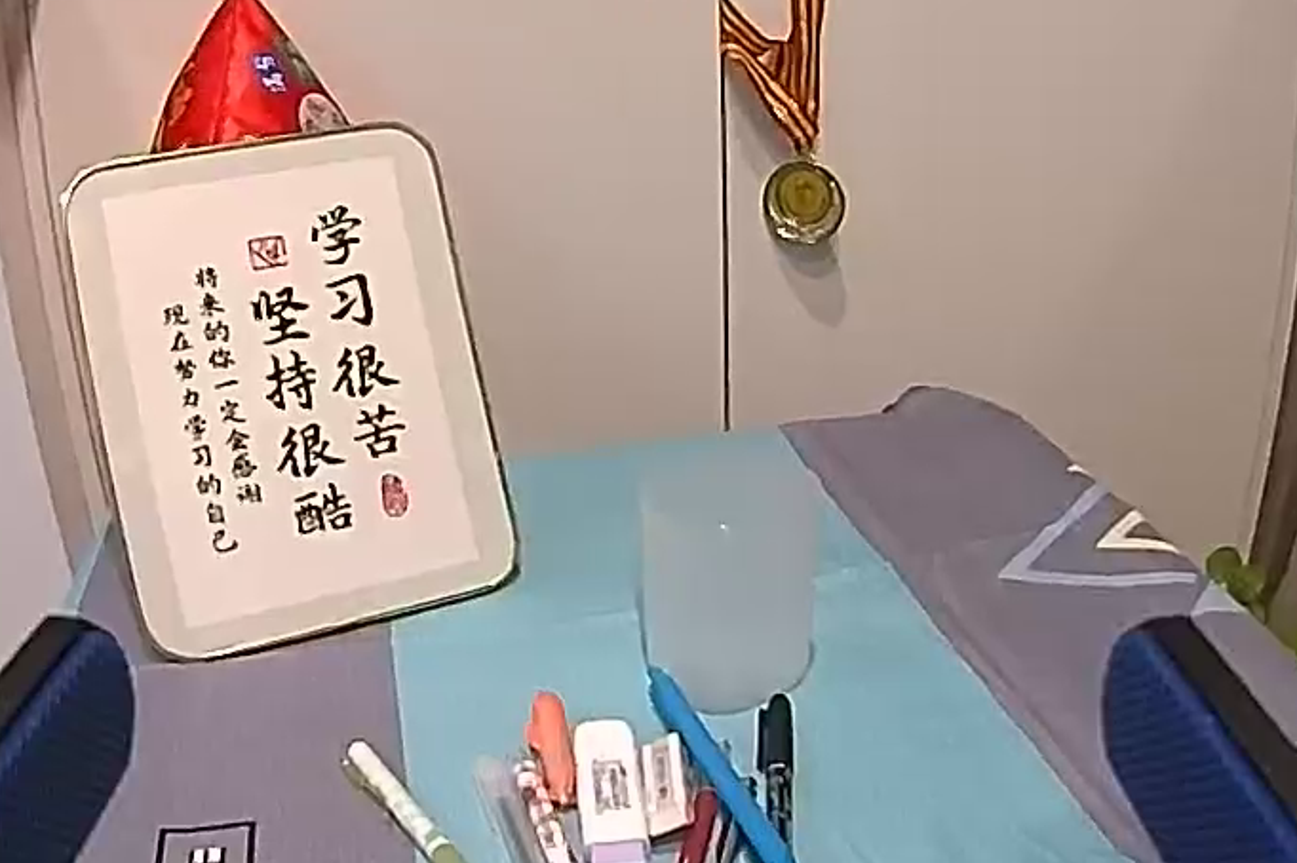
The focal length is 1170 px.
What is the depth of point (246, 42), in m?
0.744
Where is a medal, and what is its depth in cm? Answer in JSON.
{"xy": [790, 69], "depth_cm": 84.0}
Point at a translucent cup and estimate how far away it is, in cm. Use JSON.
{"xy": [725, 525], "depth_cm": 44.9}
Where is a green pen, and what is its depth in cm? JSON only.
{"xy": [366, 774], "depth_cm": 43.2}
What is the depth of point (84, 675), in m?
0.100
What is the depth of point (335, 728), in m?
0.466
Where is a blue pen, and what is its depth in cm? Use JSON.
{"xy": [662, 687], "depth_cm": 47.0}
